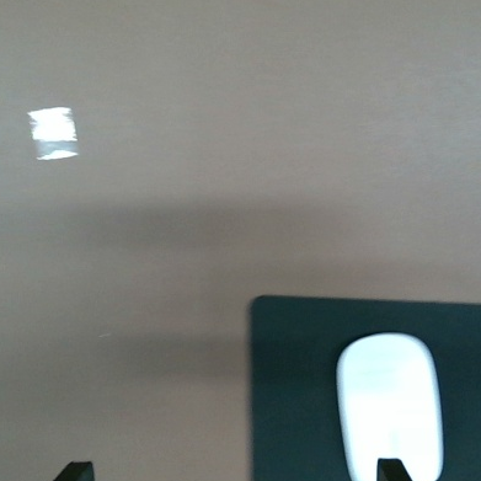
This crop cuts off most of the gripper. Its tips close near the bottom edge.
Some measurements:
the white mouse horizontal offset from tool tip (cm) ... 8.5 to the right
forward fingertip travel left to the white mouse (cm) ... 13.1
